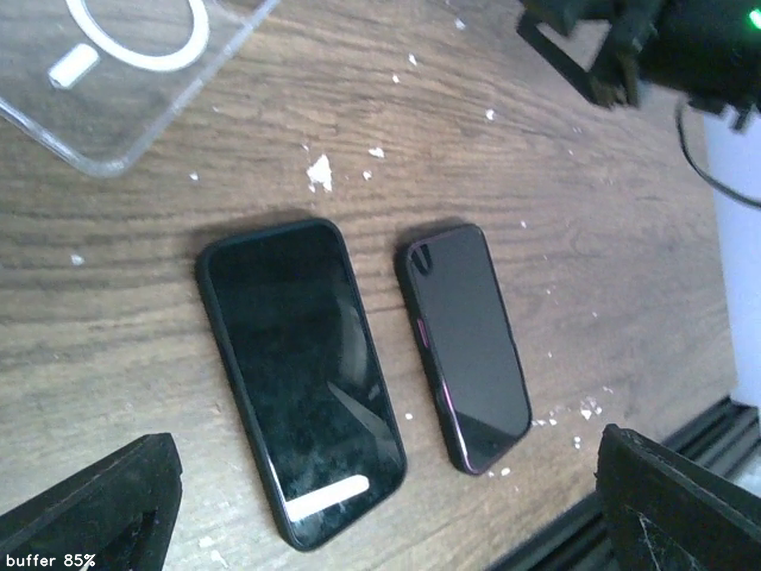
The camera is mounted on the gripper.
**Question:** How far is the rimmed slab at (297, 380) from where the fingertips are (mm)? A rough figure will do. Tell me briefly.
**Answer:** The straight-line distance between the gripper tips and the rimmed slab at (297, 380) is 133 millimetres.

